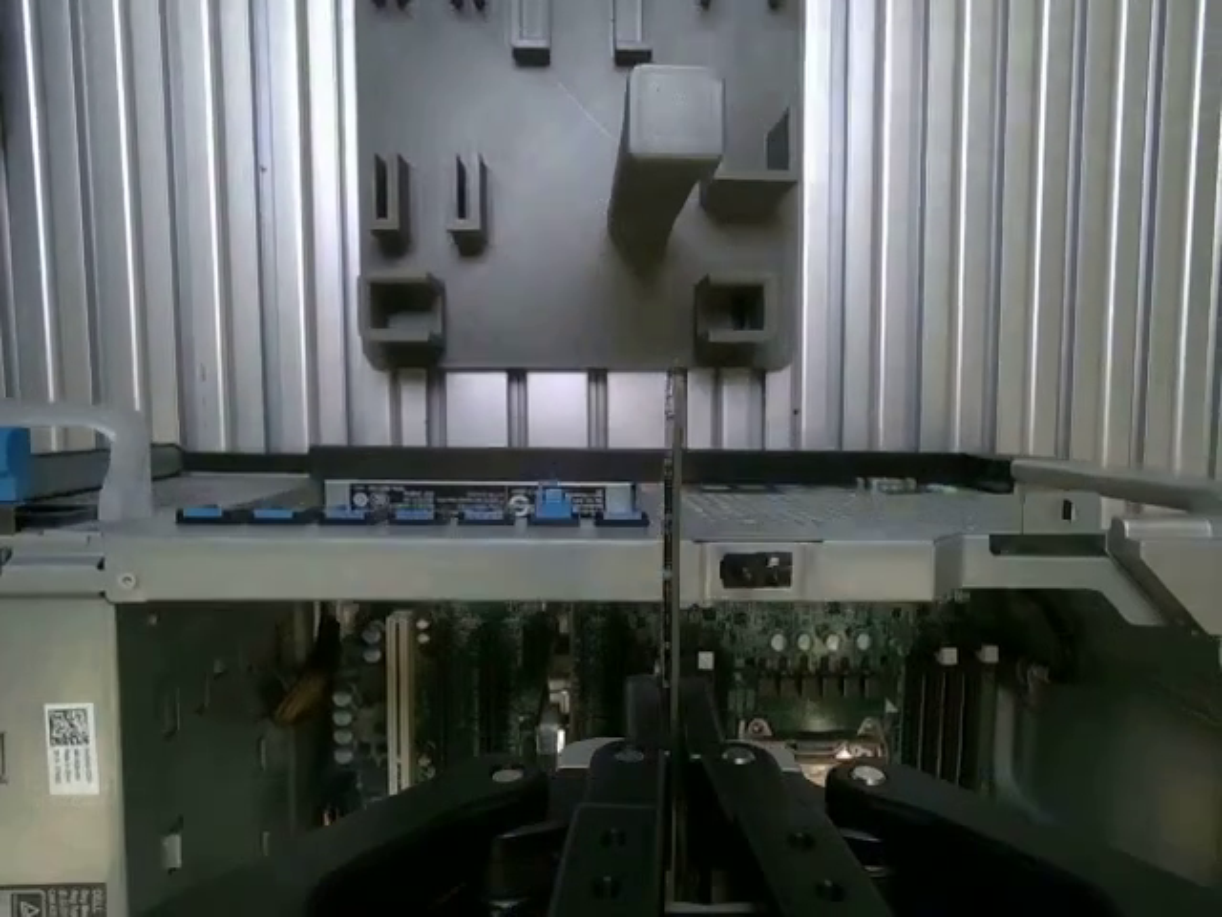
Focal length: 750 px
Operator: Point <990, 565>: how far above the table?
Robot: 15.5 centimeters
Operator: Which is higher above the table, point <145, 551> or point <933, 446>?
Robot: point <145, 551>
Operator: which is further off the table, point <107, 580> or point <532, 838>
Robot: point <532, 838>
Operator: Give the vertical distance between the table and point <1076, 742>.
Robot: 7.5 centimeters
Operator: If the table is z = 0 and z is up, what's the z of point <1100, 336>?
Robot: 0.0 centimeters
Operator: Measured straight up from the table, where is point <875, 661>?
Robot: 1.9 centimeters
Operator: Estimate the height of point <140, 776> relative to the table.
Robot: 15.4 centimeters
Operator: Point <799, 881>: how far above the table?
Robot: 29.9 centimeters
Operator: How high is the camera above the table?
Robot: 37.0 centimeters
